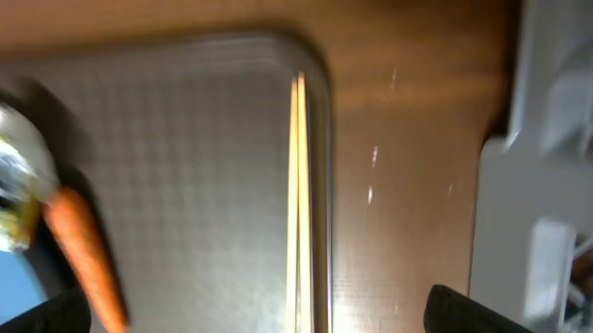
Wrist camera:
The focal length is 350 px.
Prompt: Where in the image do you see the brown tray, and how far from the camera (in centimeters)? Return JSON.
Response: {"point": [199, 160], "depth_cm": 26.1}

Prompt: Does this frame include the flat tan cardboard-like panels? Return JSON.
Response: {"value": false}

